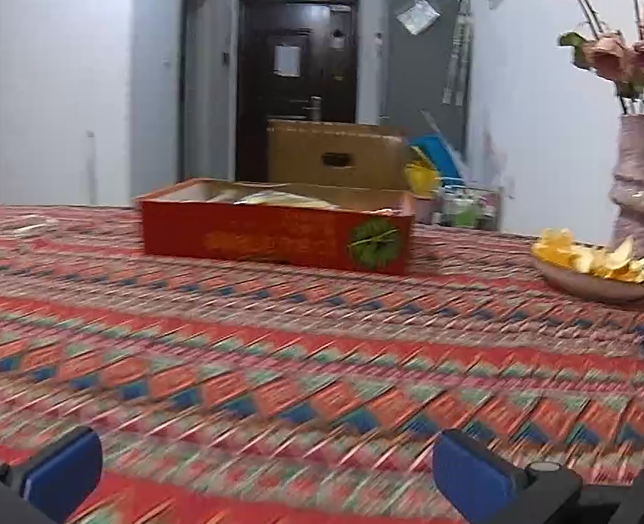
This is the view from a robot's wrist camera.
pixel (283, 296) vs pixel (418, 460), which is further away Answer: My answer is pixel (283, 296).
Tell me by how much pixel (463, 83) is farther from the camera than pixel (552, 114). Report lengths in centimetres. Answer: Close to 149.6 cm.
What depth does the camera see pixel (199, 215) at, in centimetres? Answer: 59.4 cm, roughly.
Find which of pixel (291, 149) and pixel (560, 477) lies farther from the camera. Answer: I'd go with pixel (291, 149).
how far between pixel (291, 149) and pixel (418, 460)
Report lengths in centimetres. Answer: Approximately 128.3 cm.
